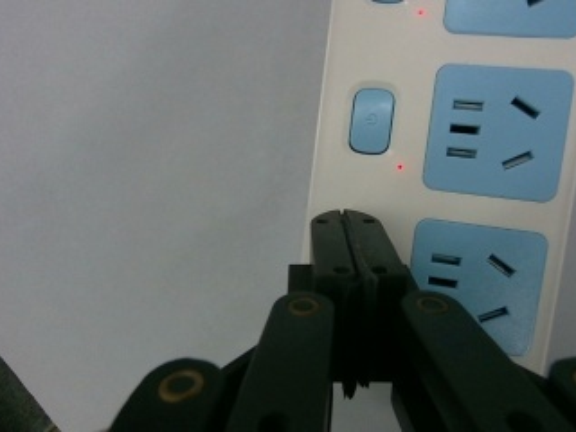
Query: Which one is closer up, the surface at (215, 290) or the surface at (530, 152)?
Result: Closer: the surface at (530, 152)
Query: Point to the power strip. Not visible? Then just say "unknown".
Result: (326, 135)
